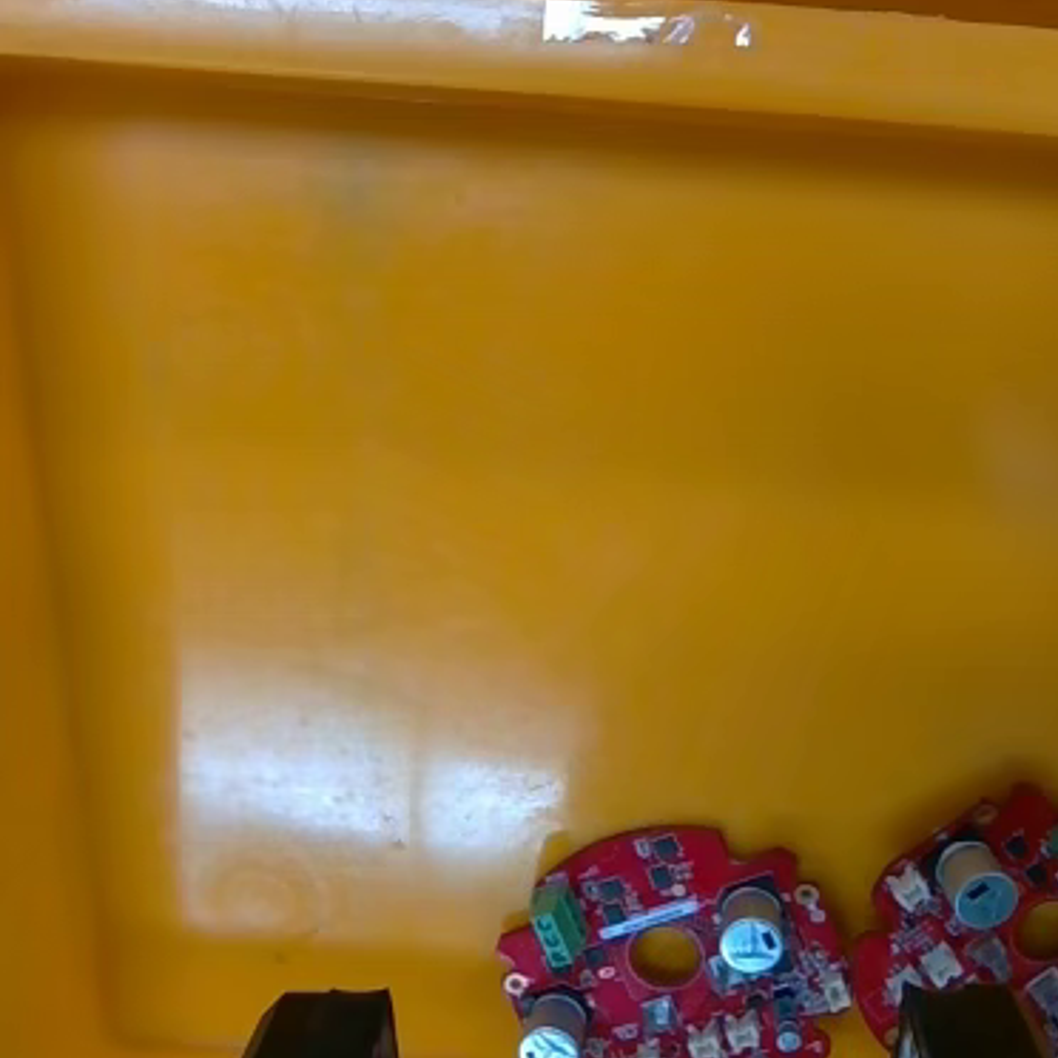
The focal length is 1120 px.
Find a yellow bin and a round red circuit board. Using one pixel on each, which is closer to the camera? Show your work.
Yellow bin: pixel (547, 280), depth ≈ 24.4 cm
Round red circuit board: pixel (590, 931), depth ≈ 29.8 cm
Compare the depths: 24.4 < 29.8
Answer: yellow bin
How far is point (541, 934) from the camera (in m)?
0.290
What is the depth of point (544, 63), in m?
0.170
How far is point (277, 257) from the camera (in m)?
0.244
